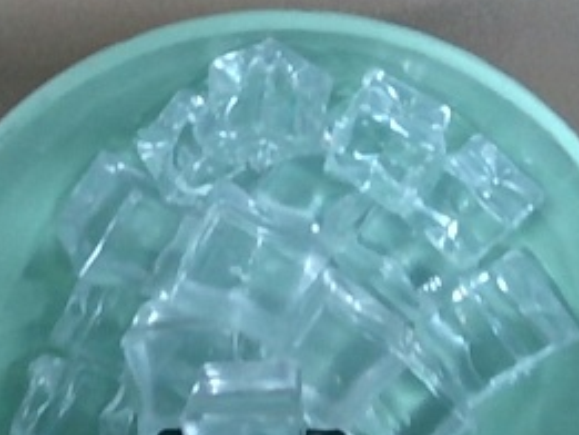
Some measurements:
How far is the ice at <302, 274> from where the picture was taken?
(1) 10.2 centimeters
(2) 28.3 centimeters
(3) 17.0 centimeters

3

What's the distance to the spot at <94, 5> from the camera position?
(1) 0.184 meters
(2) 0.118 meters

1

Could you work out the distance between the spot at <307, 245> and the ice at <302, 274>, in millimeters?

6 millimeters

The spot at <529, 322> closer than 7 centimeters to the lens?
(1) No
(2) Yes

1

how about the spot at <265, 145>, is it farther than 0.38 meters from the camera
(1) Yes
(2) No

2

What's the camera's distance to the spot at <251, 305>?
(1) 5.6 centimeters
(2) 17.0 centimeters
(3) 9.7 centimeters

2

